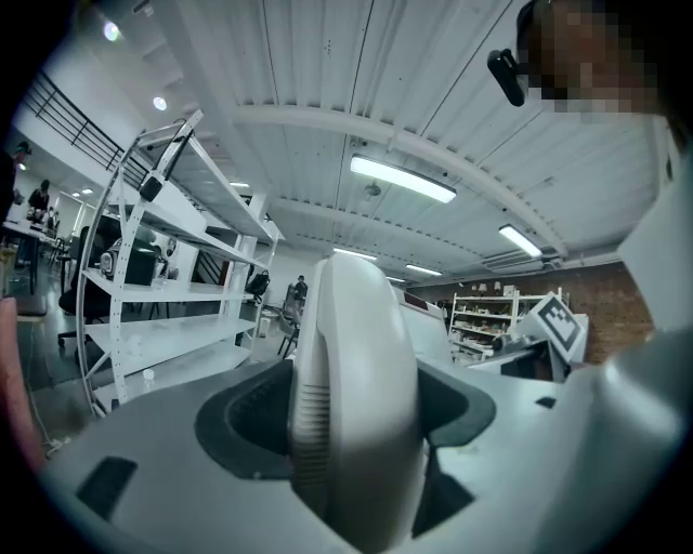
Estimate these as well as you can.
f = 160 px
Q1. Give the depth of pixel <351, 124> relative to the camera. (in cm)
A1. About 119.4 cm.

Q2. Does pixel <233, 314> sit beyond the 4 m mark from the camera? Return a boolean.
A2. False

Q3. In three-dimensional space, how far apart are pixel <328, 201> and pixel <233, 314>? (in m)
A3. About 2.605 m.

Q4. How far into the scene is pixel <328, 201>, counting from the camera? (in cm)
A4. About 297.4 cm.

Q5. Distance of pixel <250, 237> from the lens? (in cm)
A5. About 237.9 cm.

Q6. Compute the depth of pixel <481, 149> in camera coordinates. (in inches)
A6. About 45.6 in.

